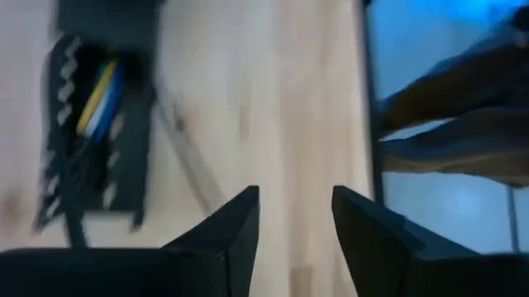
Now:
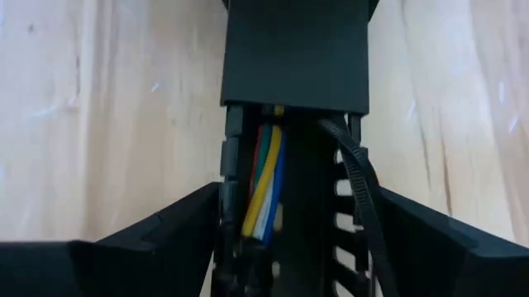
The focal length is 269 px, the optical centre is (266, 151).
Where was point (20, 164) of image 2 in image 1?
out of view
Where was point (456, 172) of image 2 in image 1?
[263, 101]
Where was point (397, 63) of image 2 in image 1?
[233, 23]
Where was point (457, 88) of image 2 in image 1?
[273, 48]
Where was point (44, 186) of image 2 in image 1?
out of view
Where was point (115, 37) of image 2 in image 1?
out of view
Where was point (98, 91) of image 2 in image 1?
out of view
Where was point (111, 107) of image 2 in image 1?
out of view
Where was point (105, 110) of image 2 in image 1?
out of view
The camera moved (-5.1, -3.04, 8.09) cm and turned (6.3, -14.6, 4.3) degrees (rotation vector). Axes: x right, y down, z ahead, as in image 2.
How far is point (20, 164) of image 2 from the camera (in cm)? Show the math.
In image 1: out of view, so can't triangulate
Estimated depth ≈ 12.0 cm
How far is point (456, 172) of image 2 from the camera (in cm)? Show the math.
In image 1: (263, 101)
Lens distortion: small
Without the rotation = (263, 101) rotated by (-6.3, 14.6, -4.3) degrees = (330, 128)
Disparity in x = 330 - 456 = -126 px
Pixels from centre = 330 - 266 = 64 px
Depth = (focal length · move right - pixels from centre · move ahead) / disparity = (269 · (-5.1) - 64 · 8.09) / (-126) = (-1371.9 - 517.76) / (-126) = -1889.66 / (-126) = 15.0 cm
